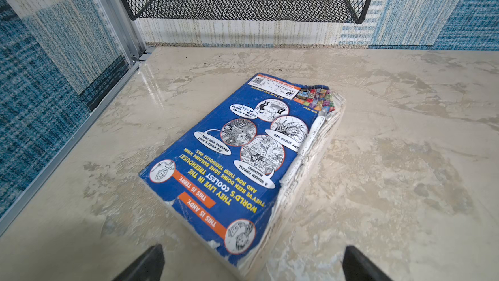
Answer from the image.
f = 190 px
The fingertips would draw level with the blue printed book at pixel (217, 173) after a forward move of 7.2 centimetres.
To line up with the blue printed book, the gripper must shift left.
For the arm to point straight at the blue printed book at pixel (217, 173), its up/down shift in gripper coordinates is 2.0 centimetres down.
